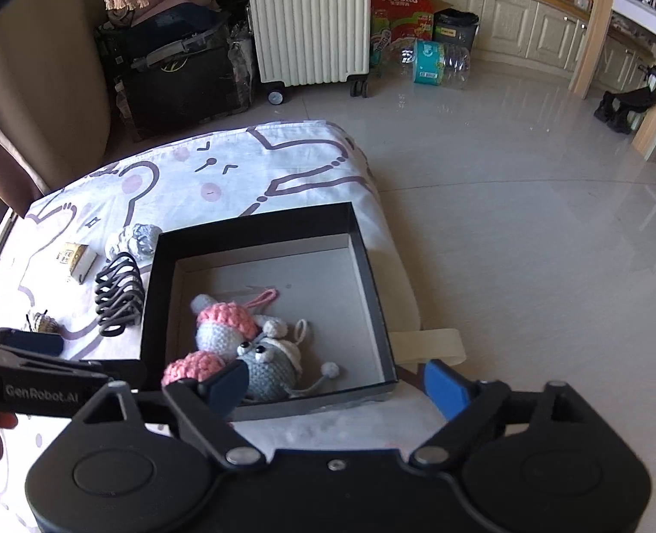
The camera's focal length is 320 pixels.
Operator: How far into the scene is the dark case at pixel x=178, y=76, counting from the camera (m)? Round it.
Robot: about 0.74 m
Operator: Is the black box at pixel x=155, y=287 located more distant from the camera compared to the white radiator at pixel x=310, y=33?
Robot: no
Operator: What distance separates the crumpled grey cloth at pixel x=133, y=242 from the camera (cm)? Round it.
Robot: about 33 cm
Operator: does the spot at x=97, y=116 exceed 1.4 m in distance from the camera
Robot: no
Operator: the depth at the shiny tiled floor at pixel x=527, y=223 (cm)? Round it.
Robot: about 61 cm
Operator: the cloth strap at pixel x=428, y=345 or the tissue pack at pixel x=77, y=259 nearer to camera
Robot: the cloth strap
